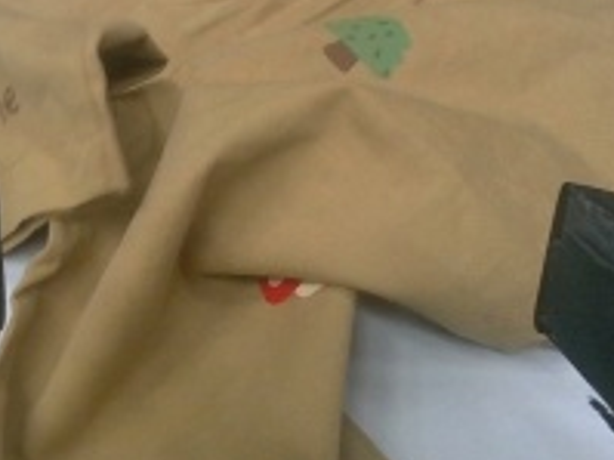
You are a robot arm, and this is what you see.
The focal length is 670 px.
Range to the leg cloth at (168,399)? 18.5 cm
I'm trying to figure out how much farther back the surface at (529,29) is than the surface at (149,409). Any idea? 6.9 cm
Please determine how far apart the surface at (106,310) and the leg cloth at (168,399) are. 3.0 cm
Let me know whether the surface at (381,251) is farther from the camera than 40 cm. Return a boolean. false
